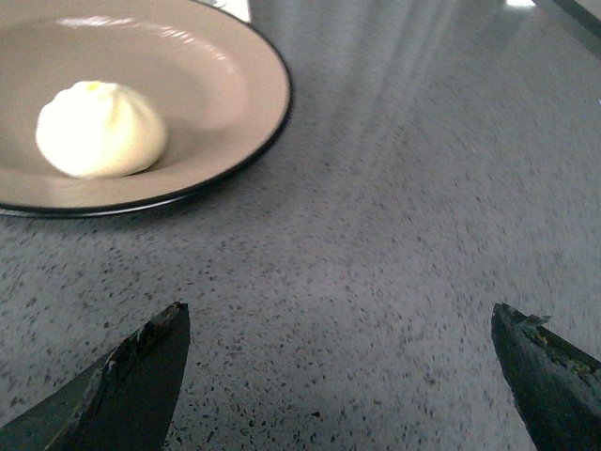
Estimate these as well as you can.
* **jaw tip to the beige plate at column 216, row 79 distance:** 22.3 centimeters
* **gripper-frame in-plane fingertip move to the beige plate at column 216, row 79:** left by 6.9 centimeters and up by 2.9 centimeters
